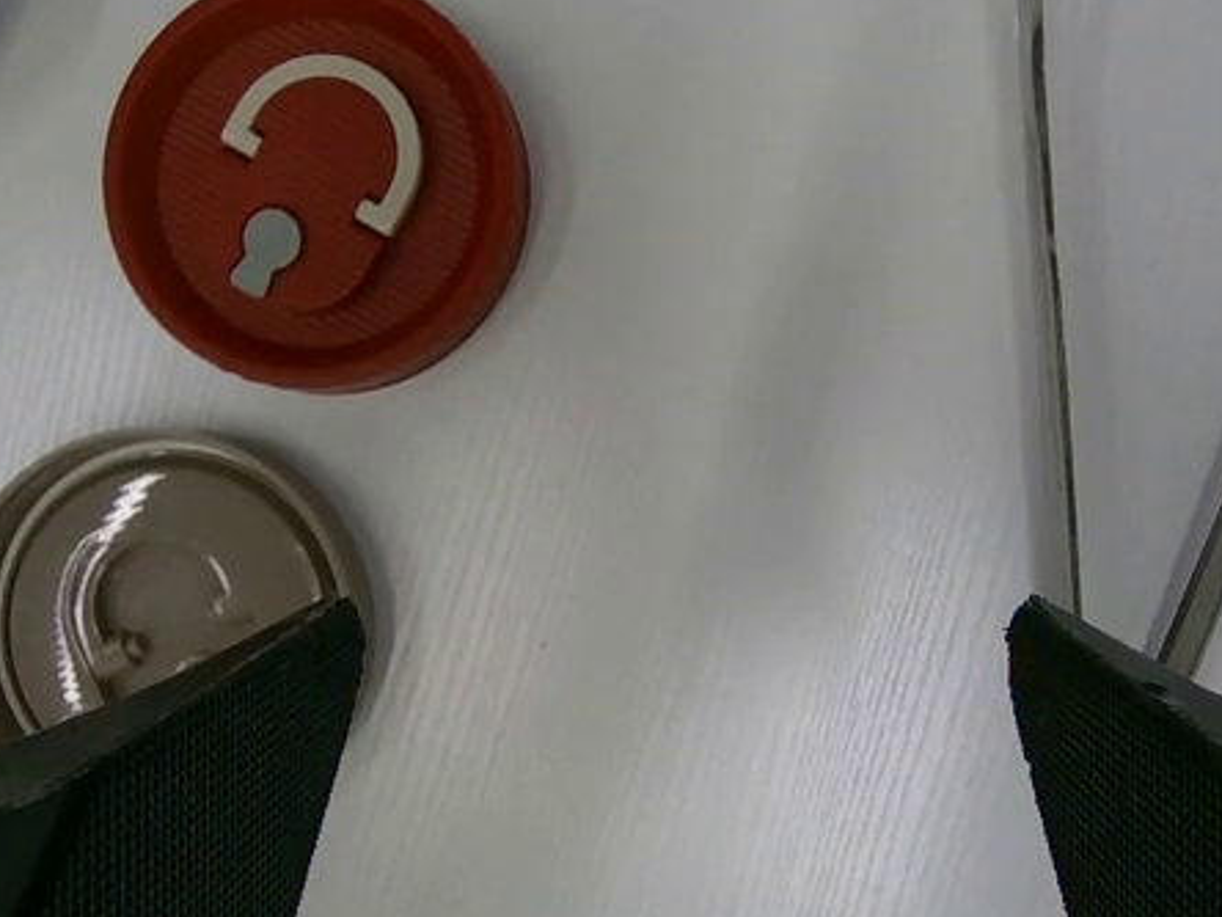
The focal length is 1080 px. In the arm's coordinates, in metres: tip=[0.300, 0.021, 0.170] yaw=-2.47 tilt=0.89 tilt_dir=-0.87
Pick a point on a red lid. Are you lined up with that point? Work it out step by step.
Red lid: pixel (315, 158)
Spot straight below the gripper: (704, 553)
Gap right in the image ≈ -0.108 m
Gap up in the image ≈ 0.109 m
Image right, in the arm's axes = (cos(yaw), sin(yaw)) = (cos(-2.47), sin(-2.47)) = (-0.783, -0.622)
Image up, in the arm's axes = (-sin(yaw), cos(yaw)) = (0.622, -0.783)
Move = gap right × image right + gap up × image up = -0.108 × (-0.783, -0.622) + 0.109 × (0.622, -0.783) = (0.152, -0.018) m
New position = tip + move = (0.300, 0.021) + (0.152, -0.018) = (0.452, 0.003) m
Distance to move = √(0.152² + (-0.018)²) = 0.153 m
Lined up (within 0.02 m)? 0.153 ≥ 0.02, so no
